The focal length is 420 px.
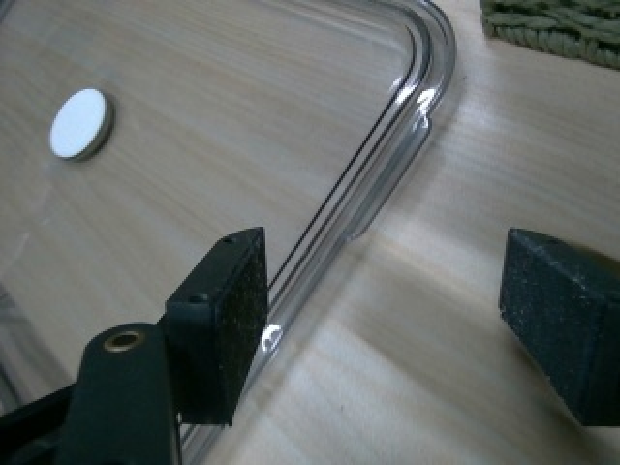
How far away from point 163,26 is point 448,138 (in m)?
0.151

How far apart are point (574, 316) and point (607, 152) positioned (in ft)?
0.197

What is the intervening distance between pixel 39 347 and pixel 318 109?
0.488ft

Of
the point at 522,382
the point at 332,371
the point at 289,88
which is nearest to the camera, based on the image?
the point at 522,382

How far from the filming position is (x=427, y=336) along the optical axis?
4.40 inches

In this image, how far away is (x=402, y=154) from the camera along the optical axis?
0.423ft

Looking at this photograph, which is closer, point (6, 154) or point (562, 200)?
point (562, 200)

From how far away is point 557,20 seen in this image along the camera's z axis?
104 mm

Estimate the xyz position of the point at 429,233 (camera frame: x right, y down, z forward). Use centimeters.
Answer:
(3.4, 0.0, 11.9)

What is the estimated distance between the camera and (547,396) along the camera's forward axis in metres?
0.095

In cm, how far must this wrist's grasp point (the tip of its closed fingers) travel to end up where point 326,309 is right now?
2.6

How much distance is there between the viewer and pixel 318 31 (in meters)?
0.157

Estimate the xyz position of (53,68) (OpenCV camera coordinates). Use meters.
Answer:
(-0.135, -0.087, 0.235)

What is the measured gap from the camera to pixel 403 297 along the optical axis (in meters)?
0.117

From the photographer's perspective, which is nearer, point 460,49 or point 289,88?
point 460,49

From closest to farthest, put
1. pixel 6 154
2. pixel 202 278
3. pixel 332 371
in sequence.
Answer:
pixel 202 278
pixel 332 371
pixel 6 154

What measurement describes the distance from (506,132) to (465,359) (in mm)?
64

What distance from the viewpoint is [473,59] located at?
0.413 feet

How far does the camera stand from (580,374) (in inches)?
2.56

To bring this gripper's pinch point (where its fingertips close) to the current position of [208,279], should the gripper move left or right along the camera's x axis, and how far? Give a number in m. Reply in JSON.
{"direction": "left", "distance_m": 0.036}

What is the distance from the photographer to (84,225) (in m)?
0.187

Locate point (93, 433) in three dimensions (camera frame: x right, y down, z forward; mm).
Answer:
(-25, 23, 50)

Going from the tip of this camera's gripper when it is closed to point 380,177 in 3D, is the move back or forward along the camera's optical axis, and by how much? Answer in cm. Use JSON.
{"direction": "forward", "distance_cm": 1.9}

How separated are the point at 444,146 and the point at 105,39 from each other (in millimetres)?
187

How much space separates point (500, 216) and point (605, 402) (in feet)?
0.188

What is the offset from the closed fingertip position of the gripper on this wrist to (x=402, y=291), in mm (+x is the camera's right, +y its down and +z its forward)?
(7, 8, 7)

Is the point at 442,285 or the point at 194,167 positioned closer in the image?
the point at 442,285
